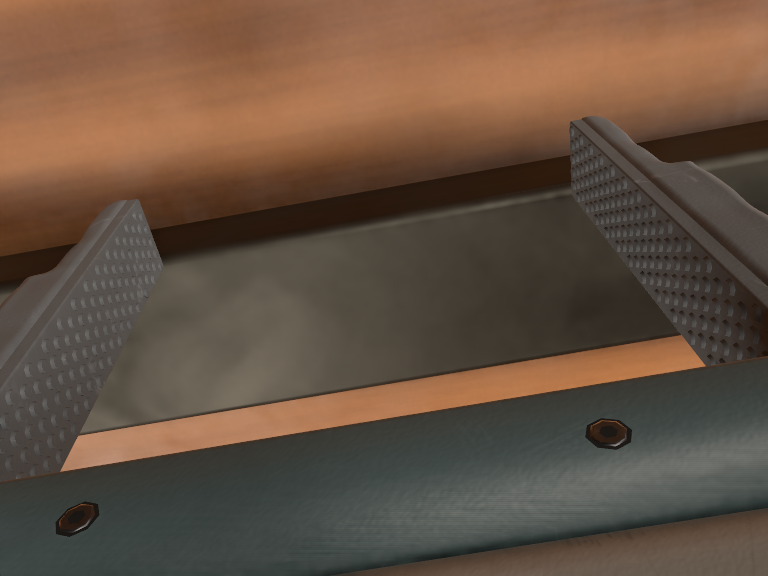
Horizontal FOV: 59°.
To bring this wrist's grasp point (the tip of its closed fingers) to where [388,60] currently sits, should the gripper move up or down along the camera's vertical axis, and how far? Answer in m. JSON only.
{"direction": "up", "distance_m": 0.049}

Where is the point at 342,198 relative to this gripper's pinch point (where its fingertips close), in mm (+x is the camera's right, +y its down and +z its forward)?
(-7, -5, 39)

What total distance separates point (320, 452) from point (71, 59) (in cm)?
19.9

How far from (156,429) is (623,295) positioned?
0.205 metres

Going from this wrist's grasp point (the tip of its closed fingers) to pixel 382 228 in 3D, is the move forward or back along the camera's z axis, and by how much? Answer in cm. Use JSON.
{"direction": "forward", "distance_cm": 2.0}

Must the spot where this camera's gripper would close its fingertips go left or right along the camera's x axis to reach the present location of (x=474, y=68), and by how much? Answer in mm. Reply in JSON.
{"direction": "right", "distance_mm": 39}

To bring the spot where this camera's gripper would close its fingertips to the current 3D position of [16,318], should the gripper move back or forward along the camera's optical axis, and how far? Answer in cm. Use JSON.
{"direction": "back", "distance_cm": 6.2}

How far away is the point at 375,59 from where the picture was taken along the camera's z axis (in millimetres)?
229

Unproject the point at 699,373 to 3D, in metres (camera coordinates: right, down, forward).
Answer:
(0.036, 0.010, 0.078)

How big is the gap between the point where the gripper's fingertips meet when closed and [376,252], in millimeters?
29

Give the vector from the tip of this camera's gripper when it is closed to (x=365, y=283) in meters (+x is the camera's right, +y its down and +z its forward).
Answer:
(0.001, 0.026, 0.030)

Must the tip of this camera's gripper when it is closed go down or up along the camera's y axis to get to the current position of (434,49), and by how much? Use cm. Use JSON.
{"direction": "up", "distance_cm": 5.2}

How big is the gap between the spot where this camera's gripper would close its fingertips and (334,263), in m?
0.033

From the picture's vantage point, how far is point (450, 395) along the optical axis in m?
0.300

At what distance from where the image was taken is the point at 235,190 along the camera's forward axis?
0.249m

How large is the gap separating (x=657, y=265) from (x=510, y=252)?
3.51 inches

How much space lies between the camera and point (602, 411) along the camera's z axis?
0.075m

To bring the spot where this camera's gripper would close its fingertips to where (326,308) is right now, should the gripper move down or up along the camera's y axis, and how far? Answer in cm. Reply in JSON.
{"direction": "down", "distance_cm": 3.5}

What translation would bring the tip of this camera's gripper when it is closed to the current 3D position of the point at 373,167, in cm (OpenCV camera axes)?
(0.4, -1.6, 4.1)

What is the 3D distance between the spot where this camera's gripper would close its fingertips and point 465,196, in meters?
0.041
